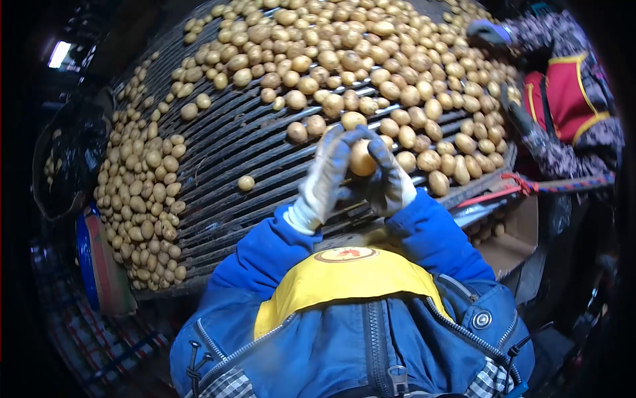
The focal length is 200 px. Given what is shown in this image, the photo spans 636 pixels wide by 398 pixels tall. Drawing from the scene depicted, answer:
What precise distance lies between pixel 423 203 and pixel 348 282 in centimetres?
18.8

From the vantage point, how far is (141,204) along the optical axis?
0.460m

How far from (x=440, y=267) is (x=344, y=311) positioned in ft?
0.668

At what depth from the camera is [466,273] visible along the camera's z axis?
9.90 inches

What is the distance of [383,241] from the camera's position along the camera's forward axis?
42.2cm

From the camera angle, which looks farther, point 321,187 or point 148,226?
point 148,226

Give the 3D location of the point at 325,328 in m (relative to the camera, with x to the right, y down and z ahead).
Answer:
(0.004, 0.105, 0.142)

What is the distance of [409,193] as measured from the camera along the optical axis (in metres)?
0.284

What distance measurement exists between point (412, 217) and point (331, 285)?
0.181m

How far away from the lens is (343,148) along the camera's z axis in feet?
0.873

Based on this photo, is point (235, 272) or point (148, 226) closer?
point (235, 272)

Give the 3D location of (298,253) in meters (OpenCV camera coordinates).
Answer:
(-0.032, 0.078, 0.287)

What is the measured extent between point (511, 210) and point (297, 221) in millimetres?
839

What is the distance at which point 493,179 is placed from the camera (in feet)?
1.281

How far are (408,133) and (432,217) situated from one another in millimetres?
216

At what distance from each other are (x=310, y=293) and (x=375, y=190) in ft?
0.709

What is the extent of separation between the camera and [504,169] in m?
0.384

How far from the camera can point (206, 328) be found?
0.152 metres

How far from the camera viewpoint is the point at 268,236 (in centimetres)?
28.5

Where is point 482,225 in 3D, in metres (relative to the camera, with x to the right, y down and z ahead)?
(0.641, 0.104, 0.614)
